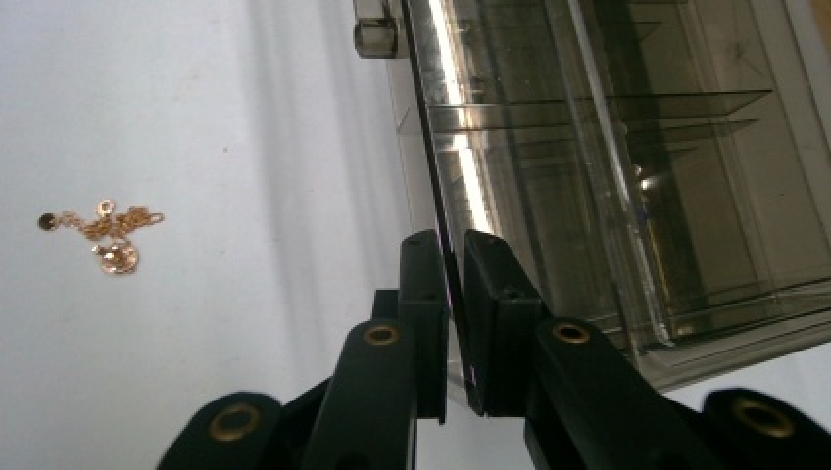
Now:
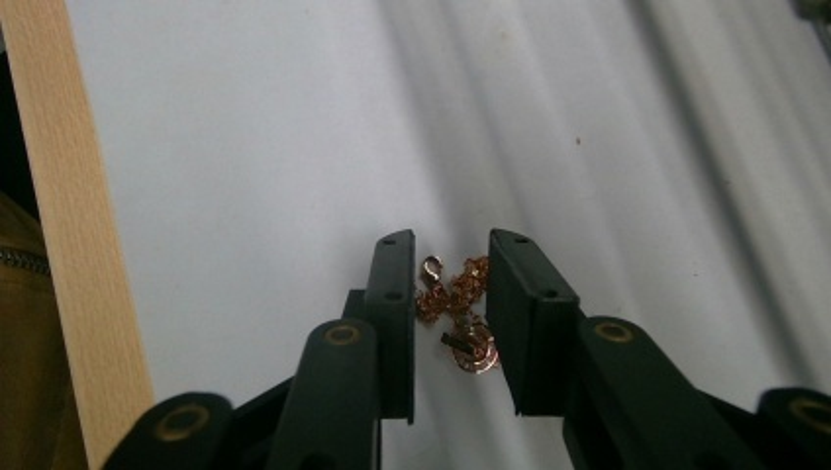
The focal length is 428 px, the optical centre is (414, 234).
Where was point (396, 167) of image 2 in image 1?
[99, 143]
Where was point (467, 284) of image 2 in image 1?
[126, 222]
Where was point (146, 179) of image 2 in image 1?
out of view
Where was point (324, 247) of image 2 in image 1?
[33, 183]
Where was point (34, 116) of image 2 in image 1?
out of view
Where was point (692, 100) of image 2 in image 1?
[304, 140]
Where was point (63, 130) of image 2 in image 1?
out of view
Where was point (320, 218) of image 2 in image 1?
[35, 164]
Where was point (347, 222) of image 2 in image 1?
[55, 170]
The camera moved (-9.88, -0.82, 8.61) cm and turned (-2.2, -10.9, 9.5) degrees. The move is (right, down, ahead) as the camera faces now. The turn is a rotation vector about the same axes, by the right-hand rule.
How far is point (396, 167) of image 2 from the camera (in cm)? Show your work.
In image 1: (99, 143)
Lens distortion: small
Corrected for the turn = (99, 143) rotated by (2.2, 10.9, -9.5) degrees = (198, 178)
Shift in x = 198 - 396 = -198 px
Pixels from centre = 198 - 414 = -216 px
Depth = (focal length * move right - pixels from centre * move ahead) / shift = (428 * (-9.88) - (-216) * 8.61) / (-198) = (-4228.64 - (-1859.76)) / (-198) = -2368.88 / (-198) = 12.0 cm
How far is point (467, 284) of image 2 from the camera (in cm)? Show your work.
In image 1: (126, 222)
Lens distortion: small
Corrected for the turn = (126, 222) rotated by (2.2, 10.9, -9.5) degrees = (232, 244)
Shift in x = 232 - 467 = -235 px
Pixels from centre = 232 - 414 = -182 px
Depth = (focal length * move right - pixels from centre * move ahead) / shift = (428 * (-9.88) - (-182) * 8.61) / (-235) = (-4228.64 - (-1567.02)) / (-235) = -2661.62 / (-235) = 11.3 cm
